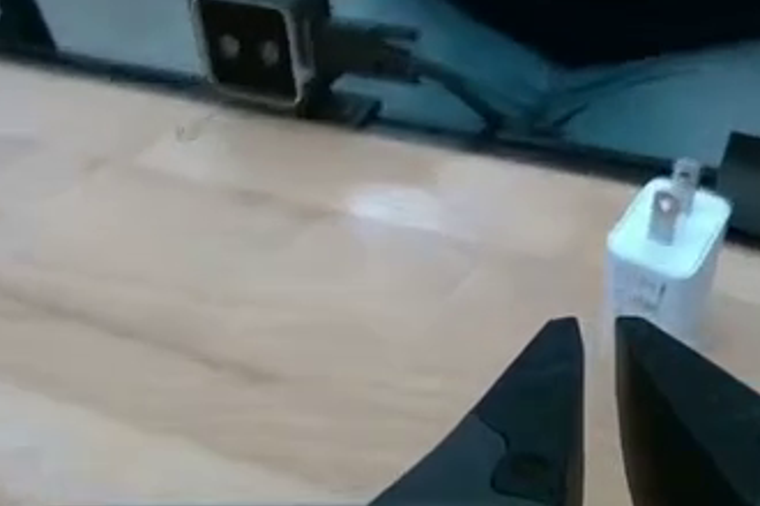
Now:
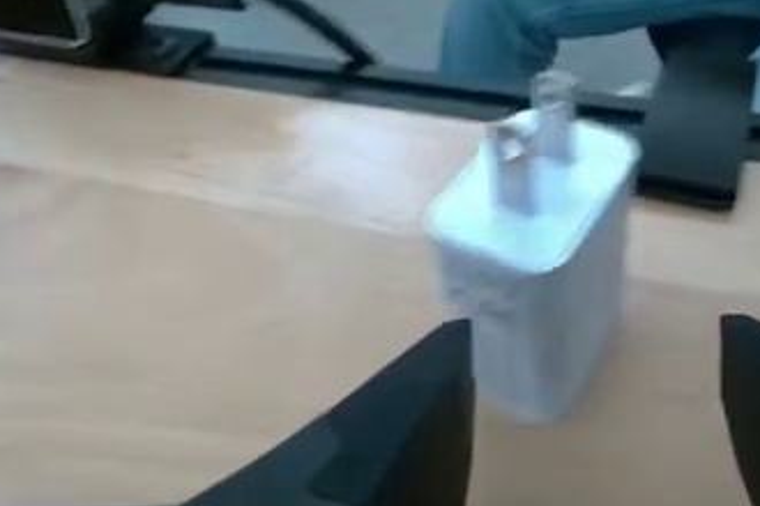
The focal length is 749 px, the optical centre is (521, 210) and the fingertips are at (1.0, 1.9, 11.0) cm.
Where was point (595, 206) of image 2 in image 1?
[706, 242]
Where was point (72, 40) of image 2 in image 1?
[291, 100]
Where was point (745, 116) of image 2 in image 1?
out of view
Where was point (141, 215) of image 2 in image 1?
[356, 231]
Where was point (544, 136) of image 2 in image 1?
[682, 198]
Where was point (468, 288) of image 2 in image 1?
[627, 288]
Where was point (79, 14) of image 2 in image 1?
[299, 83]
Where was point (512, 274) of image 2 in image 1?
[661, 279]
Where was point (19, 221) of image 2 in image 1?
[268, 232]
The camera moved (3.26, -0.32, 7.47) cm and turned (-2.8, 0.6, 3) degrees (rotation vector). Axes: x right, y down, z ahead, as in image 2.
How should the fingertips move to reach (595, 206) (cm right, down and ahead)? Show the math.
In image 1: (706, 242)
Lens distortion: small
Corrected for the turn = (706, 242) rotated by (2.8, -0.6, -3) degrees = (698, 196)
Disparity in x = 698 - 595 = 103 px
Pixels from centre = 698 - 521 = 177 px
Depth = (focal length * move right - pixels from centre * move ahead) / disparity = (749 * 3.26 - 177 * 7.47) / 103 = (2441.74 - 1322.19) / 103 = 1119.55 / 103 = 10.9 cm
Right of the camera = (x - centre x) * depth / focal length = (595 - 521) * 10.9 / 749 = 1.1 cm
Down from the camera = (y - centre y) * depth / focal length = (206 - 210) * 10.9 / 749 = -0.1 cm
From the fingertips = (right, down, depth) - fingertips = (1.1, -0.1, 10.9) - (1.0, 1.9, 11.0) = (0.1, -2.0, -0.1) cm
Is that point where the fingertips would close? no
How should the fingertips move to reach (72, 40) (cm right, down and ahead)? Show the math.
In image 1: (291, 100)
Lens distortion: small
Corrected for the turn = (291, 100) rotated by (2.8, -0.6, -3) degrees = (274, 74)
Disparity in x = 274 - 72 = 202 px
Pixels from centre = 274 - 521 = -247 px
Depth = (focal length * move right - pixels from centre * move ahead) / disparity = (749 * 3.26 - (-247) * 7.47) / 202 = (2441.74 - (-1845.09)) / 202 = 4286.83 / 202 = 21.2 cm
Right of the camera: about -12.9 cm
Down from the camera: about -4.9 cm
From the fingertips = (right, down, depth) - fingertips = (-12.9, -4.9, 21.2) - (1.0, 1.9, 11.0) = (-13.9, -6.8, 10.2) cm
Is that point where the fingertips would close? no
